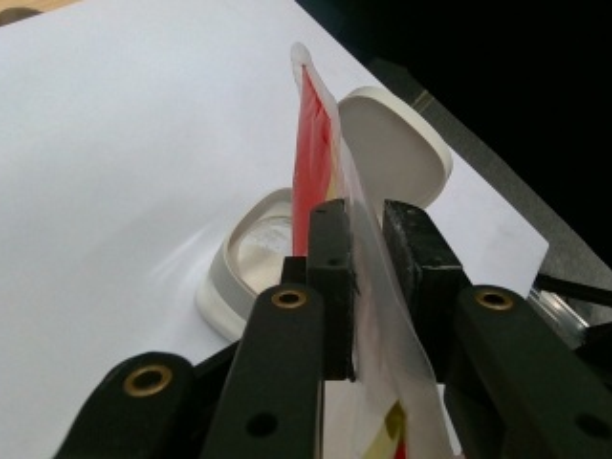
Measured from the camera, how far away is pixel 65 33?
357 millimetres

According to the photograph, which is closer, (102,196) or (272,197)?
(272,197)

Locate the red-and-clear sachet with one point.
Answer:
[320, 161]

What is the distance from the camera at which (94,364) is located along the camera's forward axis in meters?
0.267

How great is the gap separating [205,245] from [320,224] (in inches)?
9.55

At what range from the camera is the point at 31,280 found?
0.898 feet

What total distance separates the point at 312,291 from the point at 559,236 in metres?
1.591

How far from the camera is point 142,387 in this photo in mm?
61

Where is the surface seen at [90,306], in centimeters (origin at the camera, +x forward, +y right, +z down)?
(28.0, -14.2, 5.1)

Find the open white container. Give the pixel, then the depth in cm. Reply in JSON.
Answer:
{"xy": [247, 259], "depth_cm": 32.4}

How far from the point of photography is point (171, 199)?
33.0 centimetres

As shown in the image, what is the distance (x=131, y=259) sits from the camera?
30.1 cm

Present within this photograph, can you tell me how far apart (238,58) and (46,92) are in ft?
0.563

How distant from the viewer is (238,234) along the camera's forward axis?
23.5cm

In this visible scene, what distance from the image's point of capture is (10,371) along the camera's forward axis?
0.821 feet

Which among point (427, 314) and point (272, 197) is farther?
point (272, 197)

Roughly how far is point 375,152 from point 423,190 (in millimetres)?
33

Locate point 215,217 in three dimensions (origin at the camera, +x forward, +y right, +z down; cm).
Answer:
(33.8, -7.3, -1.0)

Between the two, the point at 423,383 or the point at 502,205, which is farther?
the point at 502,205
